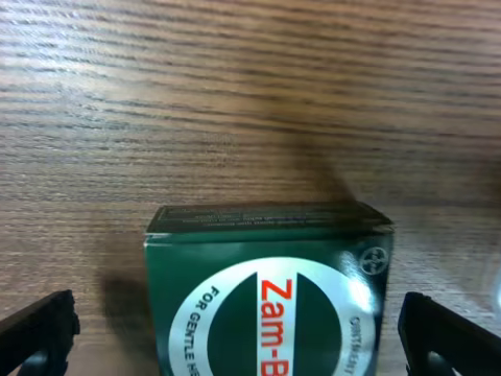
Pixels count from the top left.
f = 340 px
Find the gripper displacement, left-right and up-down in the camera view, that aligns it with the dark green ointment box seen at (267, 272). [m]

right 0.008 m, up 0.018 m

